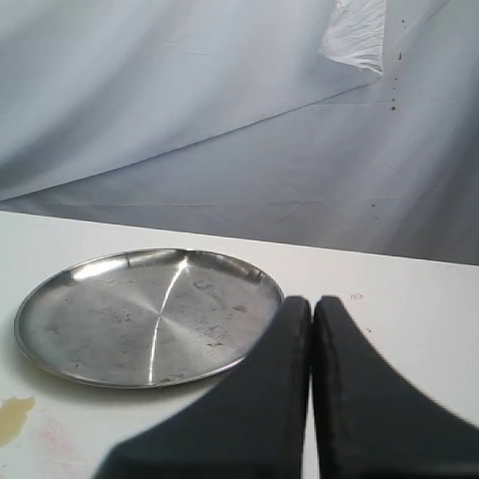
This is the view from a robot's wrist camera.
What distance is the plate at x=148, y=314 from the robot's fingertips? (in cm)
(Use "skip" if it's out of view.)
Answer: Approximately 44.2 centimetres.
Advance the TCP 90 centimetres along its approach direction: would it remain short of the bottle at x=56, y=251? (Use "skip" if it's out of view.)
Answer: skip
